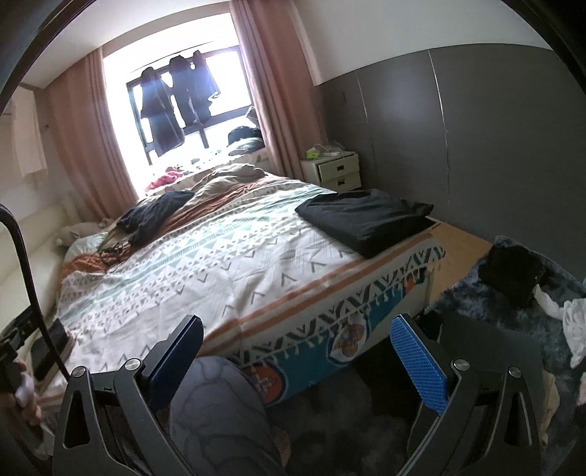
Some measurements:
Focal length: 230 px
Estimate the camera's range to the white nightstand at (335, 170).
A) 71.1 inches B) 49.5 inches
A)
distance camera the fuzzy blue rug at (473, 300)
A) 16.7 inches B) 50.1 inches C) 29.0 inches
C)
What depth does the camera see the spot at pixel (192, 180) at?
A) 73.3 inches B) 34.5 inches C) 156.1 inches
A)
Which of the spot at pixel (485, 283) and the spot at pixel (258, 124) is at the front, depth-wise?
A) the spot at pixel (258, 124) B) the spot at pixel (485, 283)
B)
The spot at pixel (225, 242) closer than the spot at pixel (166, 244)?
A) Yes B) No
A)
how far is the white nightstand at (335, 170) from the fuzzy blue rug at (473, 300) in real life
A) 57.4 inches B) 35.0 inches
A)
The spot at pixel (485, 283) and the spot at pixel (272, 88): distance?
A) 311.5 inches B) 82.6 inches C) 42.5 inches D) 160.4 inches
B)
